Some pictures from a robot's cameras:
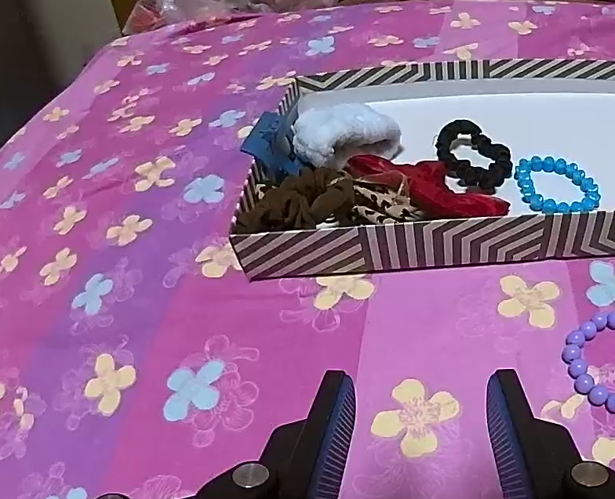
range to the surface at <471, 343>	0.233 metres
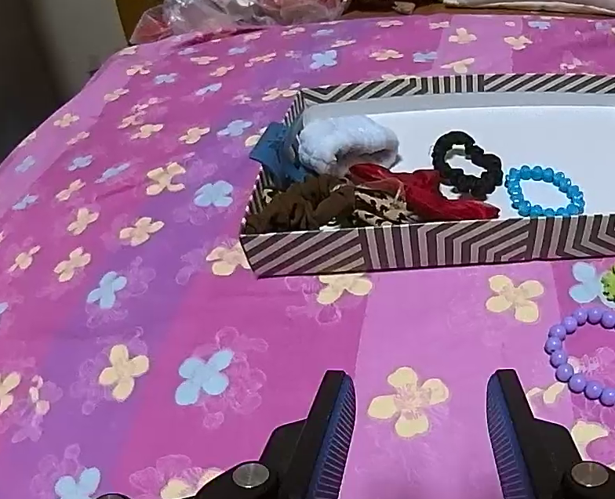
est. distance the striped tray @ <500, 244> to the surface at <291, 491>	0.236 metres
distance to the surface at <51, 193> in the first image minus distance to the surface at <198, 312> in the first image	0.185 metres
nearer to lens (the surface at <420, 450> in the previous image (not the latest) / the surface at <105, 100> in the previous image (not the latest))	the surface at <420, 450> in the previous image (not the latest)
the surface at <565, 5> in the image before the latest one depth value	0.593 metres
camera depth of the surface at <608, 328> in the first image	0.215 metres
